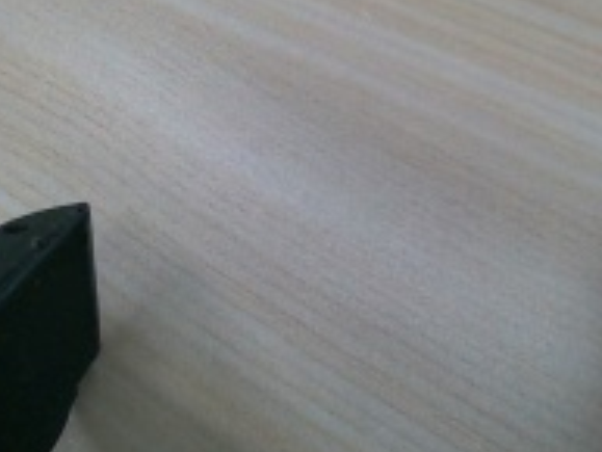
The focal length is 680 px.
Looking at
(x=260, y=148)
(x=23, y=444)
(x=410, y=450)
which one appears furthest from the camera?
(x=260, y=148)

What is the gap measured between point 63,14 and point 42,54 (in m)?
0.010

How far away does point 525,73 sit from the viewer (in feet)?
0.401

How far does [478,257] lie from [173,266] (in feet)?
0.159

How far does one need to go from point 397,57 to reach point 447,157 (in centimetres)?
2.3

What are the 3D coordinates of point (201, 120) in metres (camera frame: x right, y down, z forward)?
(-0.018, -0.019, 0.120)

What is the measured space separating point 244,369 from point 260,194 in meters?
0.029

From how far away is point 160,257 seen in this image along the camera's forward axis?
0.109 meters

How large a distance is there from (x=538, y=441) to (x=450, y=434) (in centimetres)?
1.2

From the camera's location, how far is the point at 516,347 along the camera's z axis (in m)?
0.102

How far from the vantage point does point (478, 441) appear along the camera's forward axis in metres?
0.097

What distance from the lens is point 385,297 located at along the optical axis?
10.5 centimetres

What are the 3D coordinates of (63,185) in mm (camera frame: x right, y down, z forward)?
(-40, -7, 115)

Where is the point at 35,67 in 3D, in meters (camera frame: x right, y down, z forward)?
(-0.049, -0.030, 0.125)

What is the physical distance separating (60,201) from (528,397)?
8.0 cm

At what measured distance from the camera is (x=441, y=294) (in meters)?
0.105

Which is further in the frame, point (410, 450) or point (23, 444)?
point (410, 450)

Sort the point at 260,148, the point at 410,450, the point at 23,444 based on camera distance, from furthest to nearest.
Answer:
the point at 260,148 → the point at 410,450 → the point at 23,444

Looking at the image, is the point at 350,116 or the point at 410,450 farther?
the point at 350,116

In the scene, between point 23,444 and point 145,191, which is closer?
point 23,444

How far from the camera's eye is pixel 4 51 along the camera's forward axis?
127 millimetres

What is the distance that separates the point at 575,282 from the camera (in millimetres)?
106

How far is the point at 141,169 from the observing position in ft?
0.380
